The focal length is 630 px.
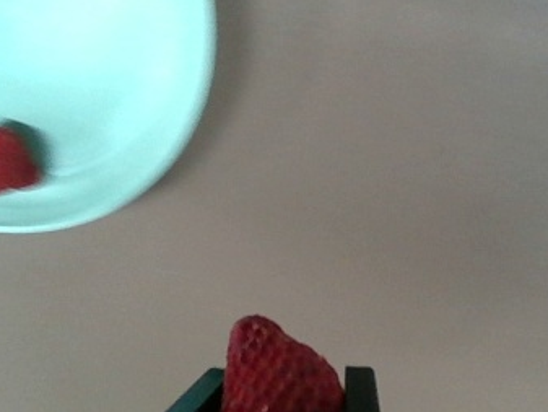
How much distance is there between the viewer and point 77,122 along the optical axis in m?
0.291

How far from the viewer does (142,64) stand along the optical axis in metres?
0.273

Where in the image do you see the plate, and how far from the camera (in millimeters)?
(148, 155), 279 millimeters

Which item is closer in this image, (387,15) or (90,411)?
(387,15)

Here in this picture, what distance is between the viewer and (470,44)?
26.4 cm

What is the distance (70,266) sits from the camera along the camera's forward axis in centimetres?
33.6

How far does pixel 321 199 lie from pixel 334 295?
0.186ft

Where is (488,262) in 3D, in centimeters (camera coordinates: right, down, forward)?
(10.9, 2.9, 31.4)

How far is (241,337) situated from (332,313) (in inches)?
7.58

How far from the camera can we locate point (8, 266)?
13.35 inches

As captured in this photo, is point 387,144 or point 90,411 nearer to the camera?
point 387,144

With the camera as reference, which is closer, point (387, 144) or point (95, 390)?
point (387, 144)

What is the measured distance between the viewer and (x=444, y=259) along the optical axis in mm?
315

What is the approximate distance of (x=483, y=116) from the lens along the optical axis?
0.912 ft

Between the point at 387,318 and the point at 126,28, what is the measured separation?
0.194 meters

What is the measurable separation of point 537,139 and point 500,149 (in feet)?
0.057

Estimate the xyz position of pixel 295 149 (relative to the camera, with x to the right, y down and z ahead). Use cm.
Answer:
(1.0, -2.7, 29.4)

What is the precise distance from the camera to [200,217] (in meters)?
0.315
